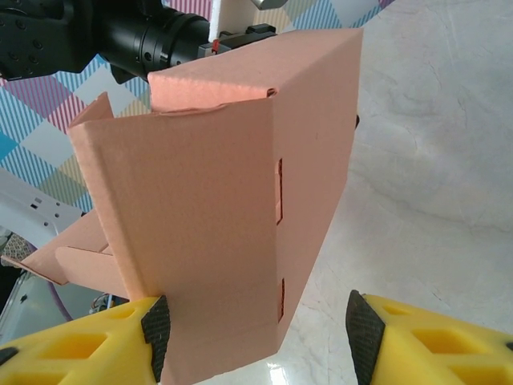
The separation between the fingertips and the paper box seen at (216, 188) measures 3.9 cm.
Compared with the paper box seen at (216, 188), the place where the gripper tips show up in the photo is lower.
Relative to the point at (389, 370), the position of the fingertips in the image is higher.
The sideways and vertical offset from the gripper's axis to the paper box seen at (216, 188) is 1.1 cm to the left and 3.7 cm up.
